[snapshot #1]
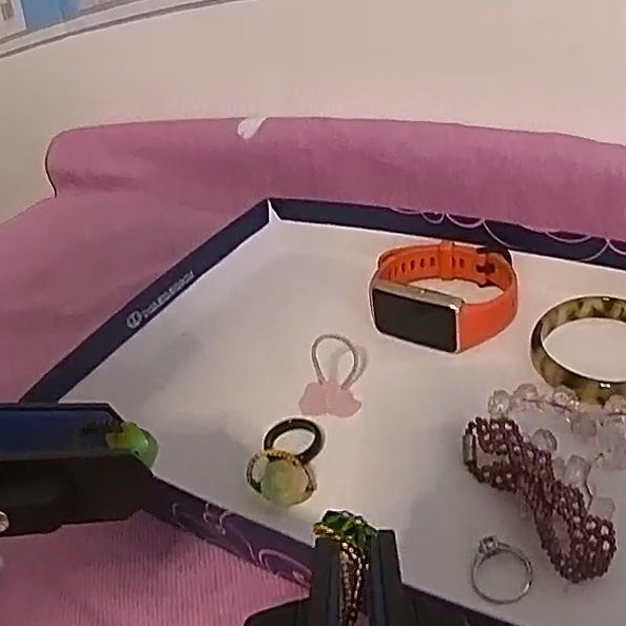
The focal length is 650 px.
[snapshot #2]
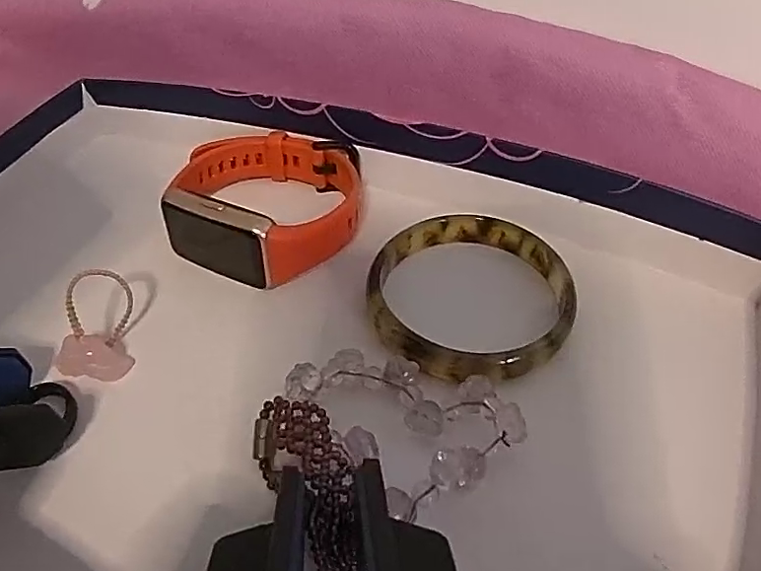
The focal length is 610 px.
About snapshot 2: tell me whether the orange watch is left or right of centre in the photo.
Left

